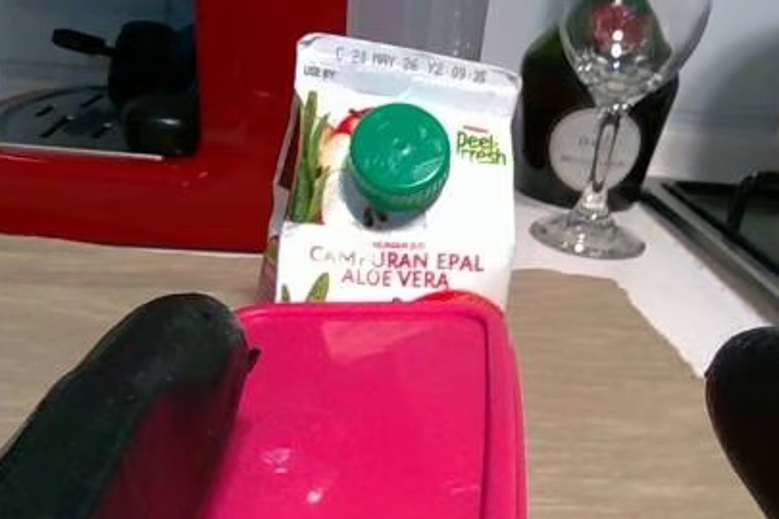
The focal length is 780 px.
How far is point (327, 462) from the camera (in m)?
0.113
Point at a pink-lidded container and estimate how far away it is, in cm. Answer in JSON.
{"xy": [364, 498], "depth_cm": 10.5}
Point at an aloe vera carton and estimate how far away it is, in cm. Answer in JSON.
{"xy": [391, 200], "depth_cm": 21.4}
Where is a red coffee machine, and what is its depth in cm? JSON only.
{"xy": [174, 37], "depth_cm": 51.1}
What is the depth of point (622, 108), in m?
0.424
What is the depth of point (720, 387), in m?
0.099
